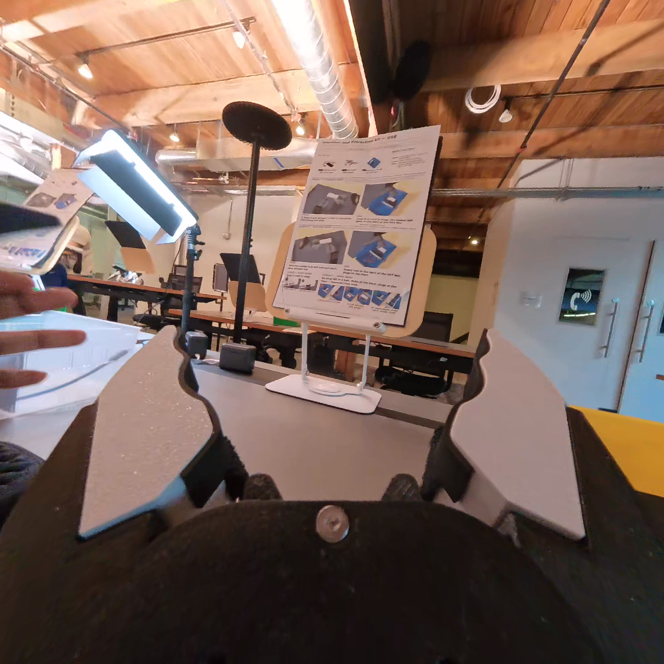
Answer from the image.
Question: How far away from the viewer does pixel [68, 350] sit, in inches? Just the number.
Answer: 13.9

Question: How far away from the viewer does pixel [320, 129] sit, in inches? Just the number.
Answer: 142.3

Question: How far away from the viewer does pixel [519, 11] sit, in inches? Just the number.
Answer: 87.6

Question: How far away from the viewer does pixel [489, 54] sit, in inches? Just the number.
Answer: 97.5

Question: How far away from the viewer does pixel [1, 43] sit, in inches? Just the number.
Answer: 109.5

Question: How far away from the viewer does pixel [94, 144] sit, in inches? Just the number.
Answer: 26.9

